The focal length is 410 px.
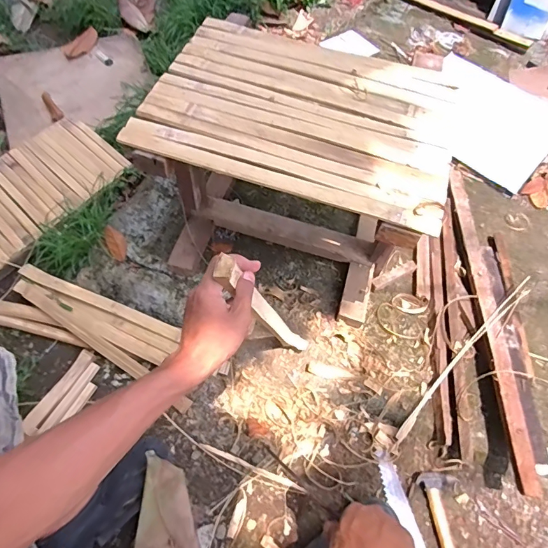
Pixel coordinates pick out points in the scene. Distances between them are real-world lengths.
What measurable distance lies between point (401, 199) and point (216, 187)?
0.547 metres

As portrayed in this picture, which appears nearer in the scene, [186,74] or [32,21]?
[186,74]

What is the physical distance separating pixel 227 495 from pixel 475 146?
42.48 inches

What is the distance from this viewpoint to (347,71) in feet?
2.394

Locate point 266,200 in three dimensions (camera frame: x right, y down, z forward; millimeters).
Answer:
(-21, -195, 1075)

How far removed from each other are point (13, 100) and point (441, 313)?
134.6 cm

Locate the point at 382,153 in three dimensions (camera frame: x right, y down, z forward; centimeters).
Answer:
(17.3, -19.3, 64.8)

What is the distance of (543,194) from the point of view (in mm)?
1100

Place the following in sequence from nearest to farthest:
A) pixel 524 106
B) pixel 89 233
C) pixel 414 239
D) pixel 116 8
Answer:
pixel 414 239 < pixel 89 233 < pixel 524 106 < pixel 116 8

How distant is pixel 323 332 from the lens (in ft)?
2.912

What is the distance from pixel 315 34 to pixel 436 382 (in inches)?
50.16

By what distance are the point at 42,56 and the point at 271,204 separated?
38.91 inches

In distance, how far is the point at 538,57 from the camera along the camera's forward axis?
4.578 feet

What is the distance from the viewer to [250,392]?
850 mm

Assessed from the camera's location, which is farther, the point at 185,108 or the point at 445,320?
the point at 445,320

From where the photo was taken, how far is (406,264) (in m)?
0.952

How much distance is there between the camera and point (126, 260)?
948 millimetres

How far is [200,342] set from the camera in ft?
1.402

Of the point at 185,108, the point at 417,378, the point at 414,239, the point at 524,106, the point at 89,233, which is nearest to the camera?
the point at 414,239

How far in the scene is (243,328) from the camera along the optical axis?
0.440 m

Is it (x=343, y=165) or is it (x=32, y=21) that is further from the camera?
(x=32, y=21)

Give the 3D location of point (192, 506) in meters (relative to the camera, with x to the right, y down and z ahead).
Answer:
(-0.151, 0.433, 0.757)

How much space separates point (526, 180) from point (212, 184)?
85.5 cm
